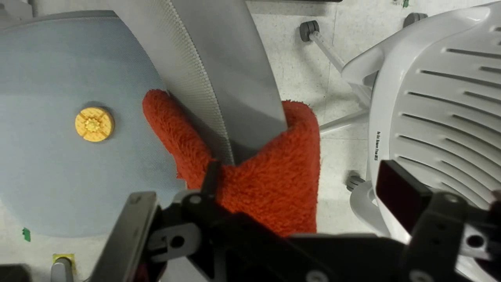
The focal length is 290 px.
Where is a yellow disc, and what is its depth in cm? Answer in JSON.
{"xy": [94, 125], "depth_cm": 58.9}
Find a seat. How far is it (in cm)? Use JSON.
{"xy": [86, 59], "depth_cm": 57.8}
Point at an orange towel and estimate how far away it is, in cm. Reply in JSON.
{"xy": [268, 187], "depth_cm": 18.0}
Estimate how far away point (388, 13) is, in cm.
100.5
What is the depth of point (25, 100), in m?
0.588
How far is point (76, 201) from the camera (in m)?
0.636
